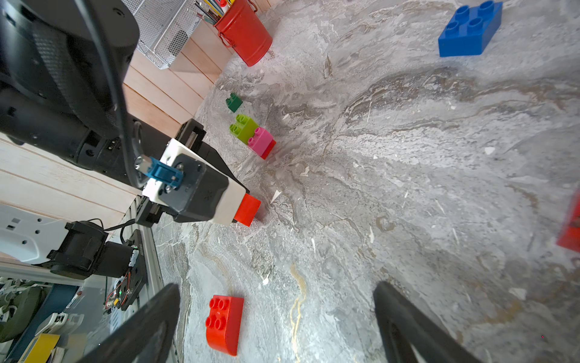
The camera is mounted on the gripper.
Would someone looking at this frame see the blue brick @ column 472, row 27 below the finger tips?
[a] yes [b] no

b

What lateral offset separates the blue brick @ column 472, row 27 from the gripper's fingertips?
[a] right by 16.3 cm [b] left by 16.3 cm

a

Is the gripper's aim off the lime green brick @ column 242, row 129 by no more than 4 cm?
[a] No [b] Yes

a

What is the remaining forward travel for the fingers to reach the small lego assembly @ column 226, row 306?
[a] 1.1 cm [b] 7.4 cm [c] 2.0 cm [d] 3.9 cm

b

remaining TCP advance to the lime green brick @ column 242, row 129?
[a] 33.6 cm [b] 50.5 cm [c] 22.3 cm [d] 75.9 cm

c

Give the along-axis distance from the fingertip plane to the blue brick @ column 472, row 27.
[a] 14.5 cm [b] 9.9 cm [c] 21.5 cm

a

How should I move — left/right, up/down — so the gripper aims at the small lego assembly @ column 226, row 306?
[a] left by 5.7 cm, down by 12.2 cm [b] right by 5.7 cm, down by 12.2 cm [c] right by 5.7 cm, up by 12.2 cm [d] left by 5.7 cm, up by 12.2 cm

a

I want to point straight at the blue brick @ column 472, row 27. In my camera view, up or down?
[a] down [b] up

b

